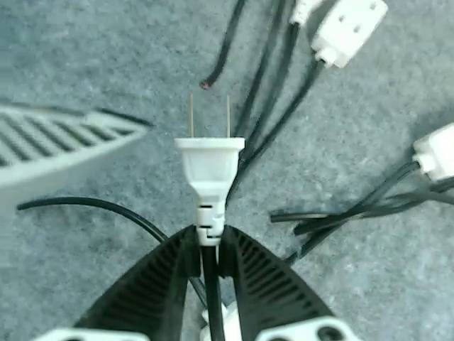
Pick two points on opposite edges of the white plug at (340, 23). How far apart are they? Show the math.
Actual size ≈ 3.0 cm
Opposite edges: (327, 13), (365, 41)
Size in the image = √((365 − 327)² + (41 − 13)²) = 47 px
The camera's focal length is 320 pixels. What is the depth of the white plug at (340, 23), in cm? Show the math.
Depth = focal length × actual size ÷ size in the image = 320 × 3.0 ÷ 47 = 20.4 cm
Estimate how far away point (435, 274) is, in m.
0.198
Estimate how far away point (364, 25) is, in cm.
20.0
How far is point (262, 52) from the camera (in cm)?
20.7
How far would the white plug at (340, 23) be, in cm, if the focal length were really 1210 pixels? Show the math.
Depth = focal length × actual size ÷ size in the image = 1210 × 3.0 ÷ 47 = 77.2 cm
